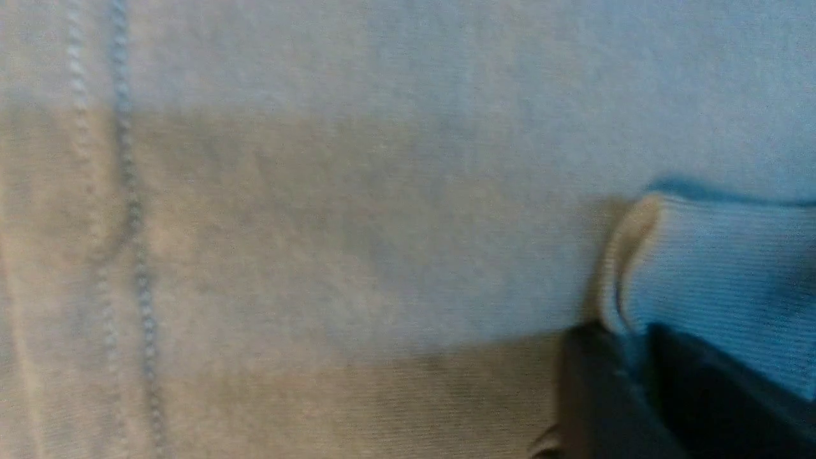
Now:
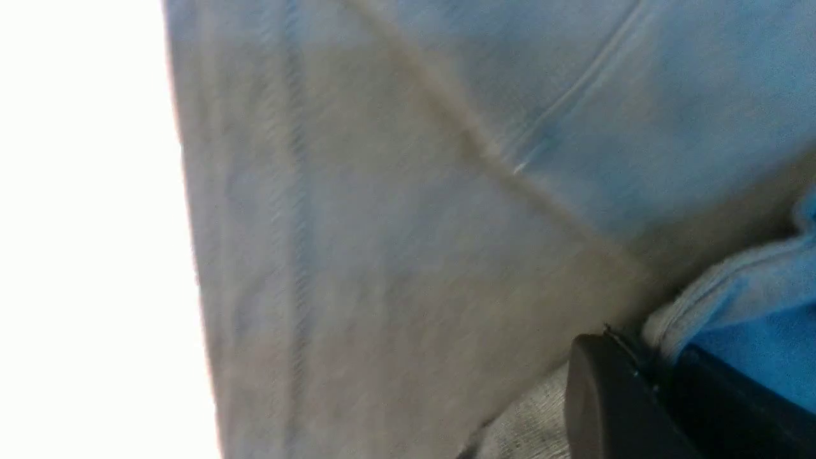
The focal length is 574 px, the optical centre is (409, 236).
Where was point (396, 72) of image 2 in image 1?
[293, 396]
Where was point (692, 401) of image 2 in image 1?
on the gripper
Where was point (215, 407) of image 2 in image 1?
out of view
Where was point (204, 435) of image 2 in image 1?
out of view
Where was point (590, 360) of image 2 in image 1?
on the gripper
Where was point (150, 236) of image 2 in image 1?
out of view
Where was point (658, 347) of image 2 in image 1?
on the gripper
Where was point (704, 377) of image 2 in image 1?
on the gripper
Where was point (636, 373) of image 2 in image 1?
on the gripper
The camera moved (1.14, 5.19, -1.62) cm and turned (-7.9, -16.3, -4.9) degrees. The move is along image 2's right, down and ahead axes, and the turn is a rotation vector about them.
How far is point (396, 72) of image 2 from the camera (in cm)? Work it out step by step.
In image 1: (293, 396)
Lens distortion: small
With the camera's turn undone = (293, 396) rotated by (7.9, 16.3, 4.9) degrees = (450, 308)
Disparity in y = 308 - 72 = 236 px
Pixels from centre = 308 - 236 = 72 px
Depth = (focal length * move down - pixels from centre * move ahead) / disparity = (574 * 5.19 - 72 * (-1.62)) / 236 = (2979.06 - (-116.64)) / 236 = 3095.7 / 236 = 13.1 cm
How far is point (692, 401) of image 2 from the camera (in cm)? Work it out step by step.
In image 1: it moves with the camera, so can't triangulate
Depth ~ 9.6 cm
